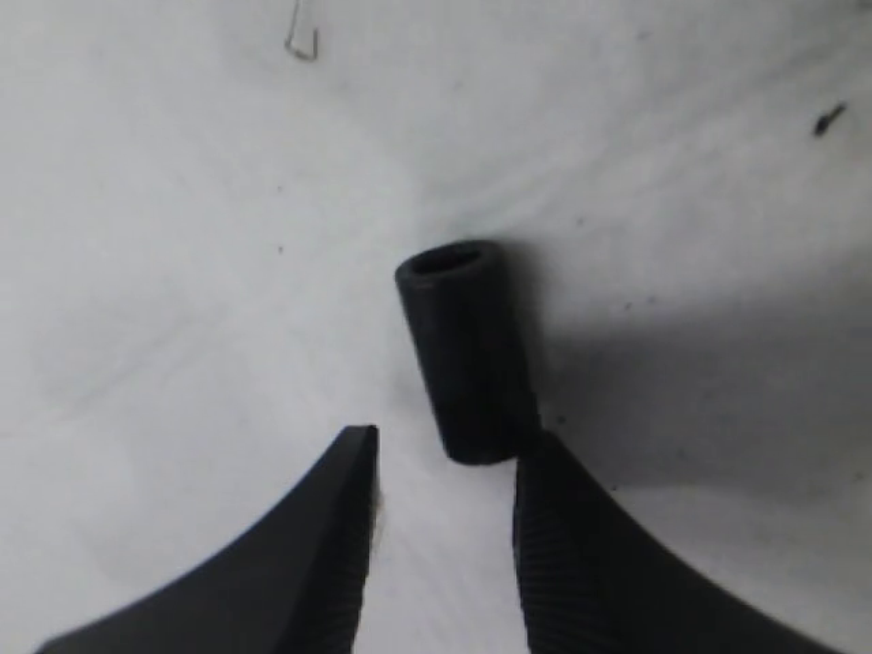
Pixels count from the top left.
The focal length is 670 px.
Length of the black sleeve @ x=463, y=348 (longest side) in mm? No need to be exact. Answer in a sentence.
The true length of the black sleeve @ x=463, y=348, not its pixel size, is 37 mm.

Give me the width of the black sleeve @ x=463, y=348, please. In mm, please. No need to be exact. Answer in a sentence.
The black sleeve @ x=463, y=348 is approximately 18 mm in width.

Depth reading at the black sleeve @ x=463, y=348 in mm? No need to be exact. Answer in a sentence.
The black sleeve @ x=463, y=348 is at a depth of 106 mm.

